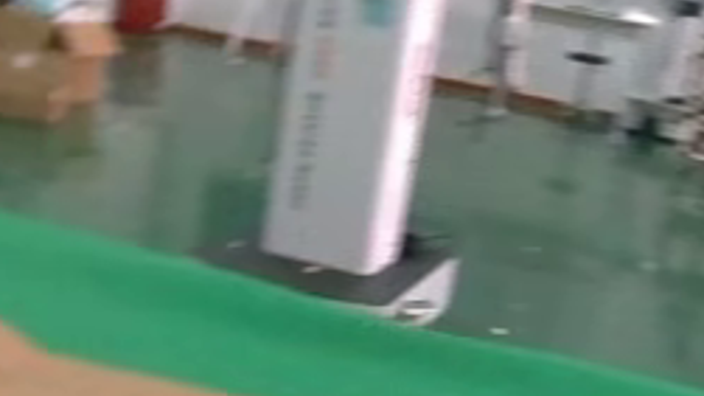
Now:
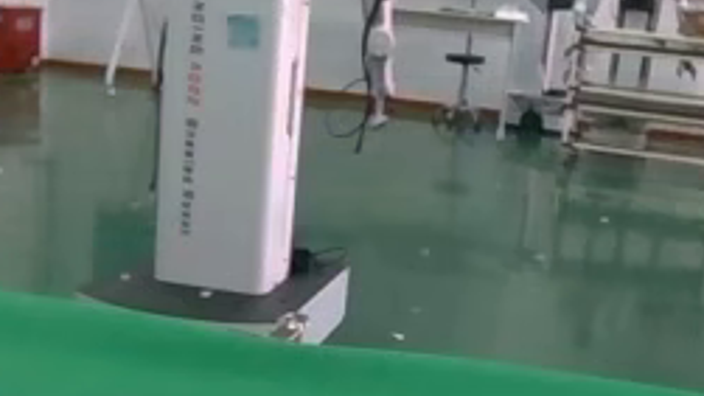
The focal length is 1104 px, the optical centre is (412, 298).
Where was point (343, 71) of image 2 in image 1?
[465, 60]
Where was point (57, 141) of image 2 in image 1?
[177, 105]
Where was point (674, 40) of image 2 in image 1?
out of view
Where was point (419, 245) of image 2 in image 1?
[525, 242]
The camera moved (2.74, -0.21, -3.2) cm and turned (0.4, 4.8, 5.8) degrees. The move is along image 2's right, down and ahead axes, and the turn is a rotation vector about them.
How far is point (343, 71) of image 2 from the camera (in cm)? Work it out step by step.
Match in image 1: (465, 60)
Lens distortion: small
Corrected for the turn = (465, 60) rotated by (-0.4, -4.8, -5.8) degrees = (349, 68)
Parallax in x = 349 - 343 = 6 px, too small to triangulate
Depth by eye ≈ 635.9 cm
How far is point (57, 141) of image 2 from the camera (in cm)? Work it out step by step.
Match in image 1: (177, 105)
Lens distortion: small
Corrected for the turn = (177, 105) rotated by (-0.4, -4.8, -5.8) degrees = (60, 139)
Parallax in x = 60 - 57 = 3 px, too small to triangulate
Depth by eye ≈ 544.3 cm
